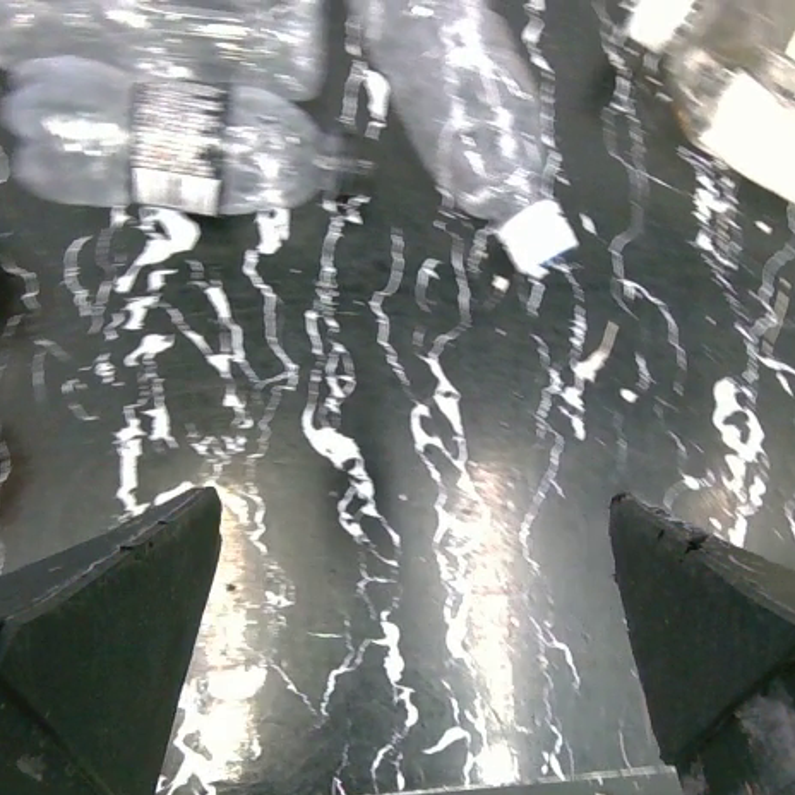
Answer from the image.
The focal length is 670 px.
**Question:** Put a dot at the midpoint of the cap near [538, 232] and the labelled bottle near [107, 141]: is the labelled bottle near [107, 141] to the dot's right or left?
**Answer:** Left

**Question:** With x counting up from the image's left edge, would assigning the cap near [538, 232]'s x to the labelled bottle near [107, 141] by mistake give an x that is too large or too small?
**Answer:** Too large

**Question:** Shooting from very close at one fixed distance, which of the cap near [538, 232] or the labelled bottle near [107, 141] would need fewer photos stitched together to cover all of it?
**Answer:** The cap

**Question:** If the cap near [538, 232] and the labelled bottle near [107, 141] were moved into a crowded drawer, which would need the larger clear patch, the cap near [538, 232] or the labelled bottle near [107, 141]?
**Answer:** The labelled bottle

